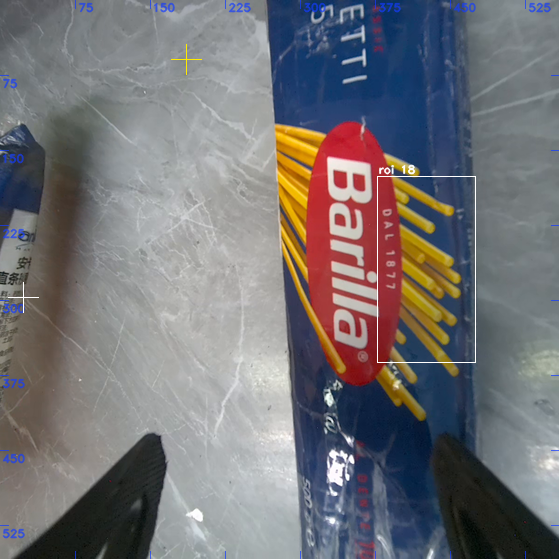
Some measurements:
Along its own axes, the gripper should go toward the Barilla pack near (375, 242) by 26 millimeters right and 48 millimeters up.
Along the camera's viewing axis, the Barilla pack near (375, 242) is 105 millimeters out.
